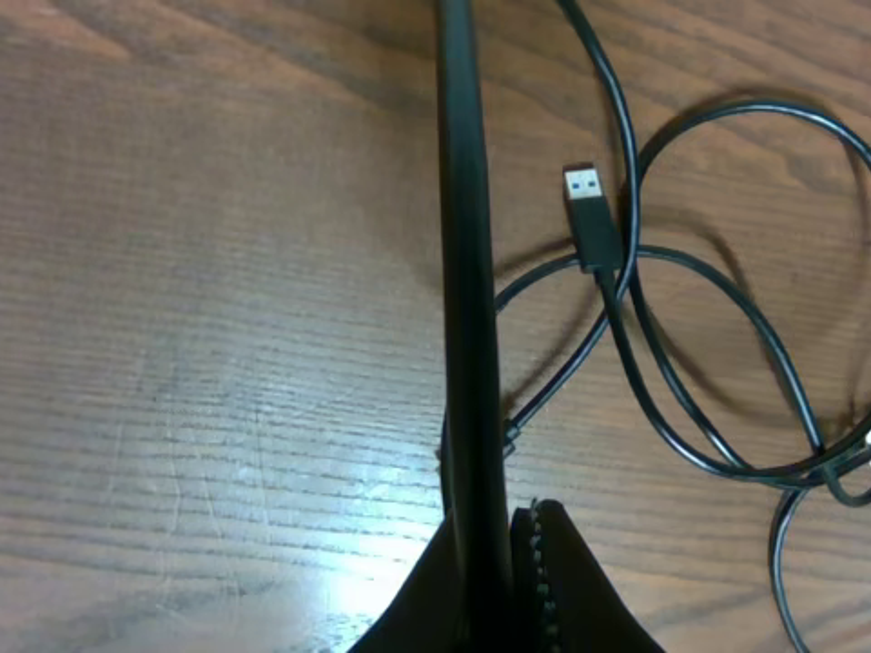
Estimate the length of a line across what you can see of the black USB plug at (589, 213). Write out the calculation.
Physical size ≈ 4.0 cm
Edges: (578, 168), (605, 271)
Apparent size = √((605 − 578)² + (271 − 168)²) = 106 px
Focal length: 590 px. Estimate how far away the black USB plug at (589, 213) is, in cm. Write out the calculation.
Depth = focal length × physical size / apparent size = 590 × 4.0 / 106 = 22.3 cm
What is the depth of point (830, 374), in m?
0.260
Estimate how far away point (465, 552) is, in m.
0.074
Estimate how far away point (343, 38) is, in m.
0.197
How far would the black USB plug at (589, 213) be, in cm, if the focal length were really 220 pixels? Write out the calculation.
Depth = focal length × physical size / apparent size = 220 × 4.0 / 106 = 8.3 cm
